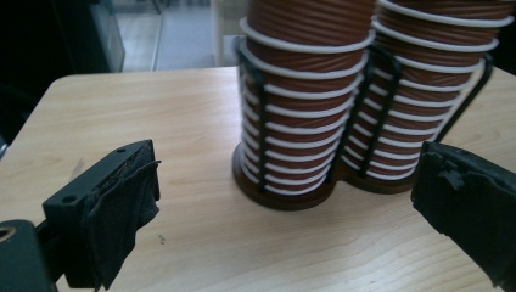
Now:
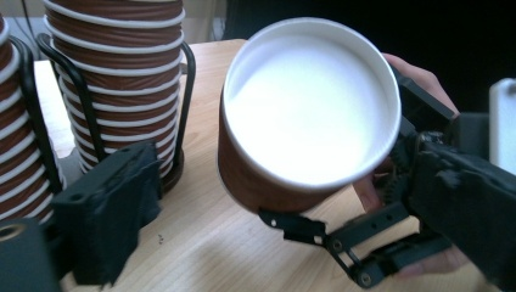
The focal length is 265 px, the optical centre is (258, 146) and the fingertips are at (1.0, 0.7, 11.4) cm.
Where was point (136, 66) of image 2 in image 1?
[450, 63]
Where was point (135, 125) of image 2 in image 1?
[418, 120]
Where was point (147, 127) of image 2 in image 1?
[425, 123]
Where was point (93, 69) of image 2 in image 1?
[413, 64]
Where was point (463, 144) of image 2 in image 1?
out of view
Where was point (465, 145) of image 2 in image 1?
out of view
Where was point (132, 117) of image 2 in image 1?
[419, 111]
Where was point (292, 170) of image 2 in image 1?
out of view
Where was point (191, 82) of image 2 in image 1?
[478, 89]
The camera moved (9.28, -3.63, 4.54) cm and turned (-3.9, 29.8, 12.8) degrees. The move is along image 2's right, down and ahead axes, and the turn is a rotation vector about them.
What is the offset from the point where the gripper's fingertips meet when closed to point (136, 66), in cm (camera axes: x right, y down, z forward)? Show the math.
Match in image 1: (450, 63)
Lens distortion: small
With the camera's turn undone = (450, 63) rotated by (3.9, -29.8, -12.8) degrees = (269, 39)
Disparity in x = 269 - 136 = 133 px
Pixels from centre = 269 - 258 = 11 px
Depth = (focal length * move right - pixels from centre * move ahead) / disparity = (265 * 9.28 - 11 * 4.54) / 133 = (2459.2 - 49.94) / 133 = 2409.26 / 133 = 18.1 cm
Right of the camera = (x - centre x) * depth / focal length = (136 - 258) * 18.1 / 265 = -8.3 cm
Down from the camera = (y - centre y) * depth / focal length = (66 - 146) * 18.1 / 265 = -5.5 cm
From the fingertips = (right, down, depth) - fingertips = (-8.3, -5.5, 18.1) - (1.0, 0.7, 11.4) = (-9.3, -6.2, 6.7) cm
Between the fingers? no
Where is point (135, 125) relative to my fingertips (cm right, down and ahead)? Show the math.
Match in image 1: (418, 120)
Lens distortion: small
With the camera's turn undone = (418, 120) rotated by (3.9, -29.8, -12.8) degrees = (256, 90)
Disparity in x = 256 - 135 = 121 px
Pixels from centre = 256 - 258 = -2 px
Depth = (focal length * move right - pixels from centre * move ahead) / disparity = (265 * 9.28 - (-2) * 4.54) / 121 = (2459.2 - (-9.08)) / 121 = 2468.28 / 121 = 20.4 cm
Right of the camera = (x - centre x) * depth / focal length = (135 - 258) * 20.4 / 265 = -9.5 cm
Down from the camera = (y - centre y) * depth / focal length = (125 - 146) * 20.4 / 265 = -1.6 cm
From the fingertips = (right, down, depth) - fingertips = (-9.5, -1.6, 20.4) - (1.0, 0.7, 11.4) = (-10.5, -2.3, 9.0) cm
Between the fingers? no
